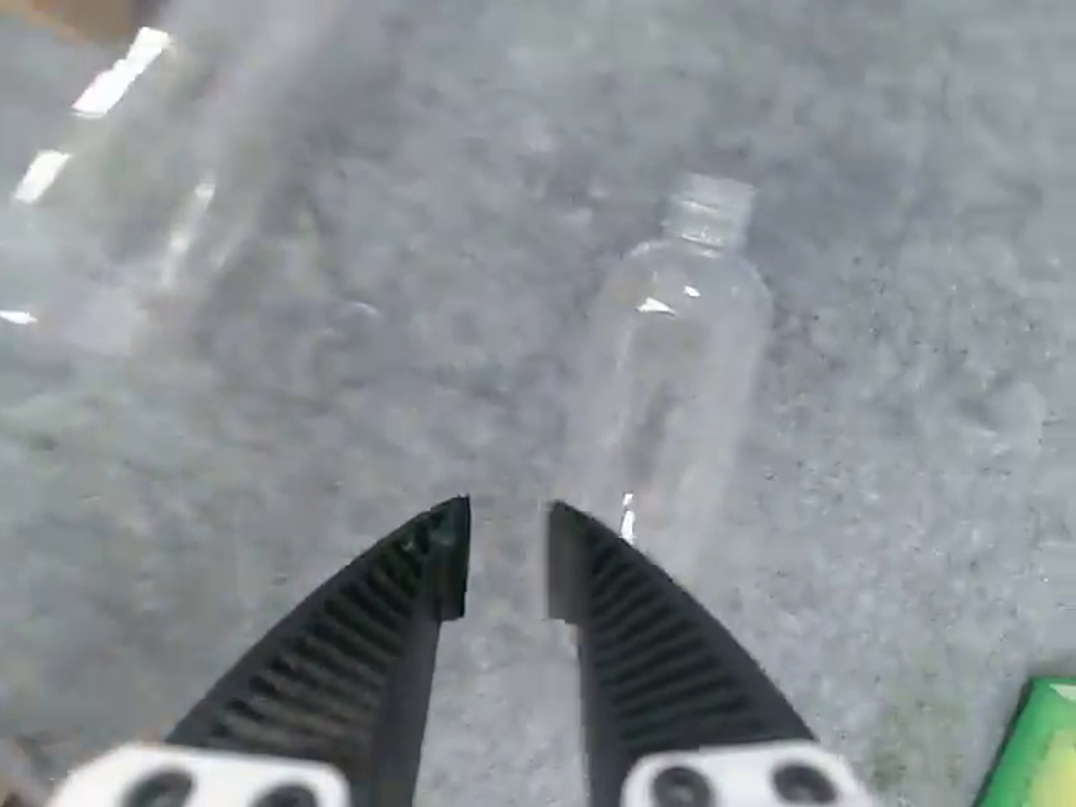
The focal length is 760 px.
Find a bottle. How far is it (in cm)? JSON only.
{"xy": [681, 315], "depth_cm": 20.3}
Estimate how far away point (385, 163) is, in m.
0.18
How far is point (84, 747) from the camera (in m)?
0.20
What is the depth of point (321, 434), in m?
0.20
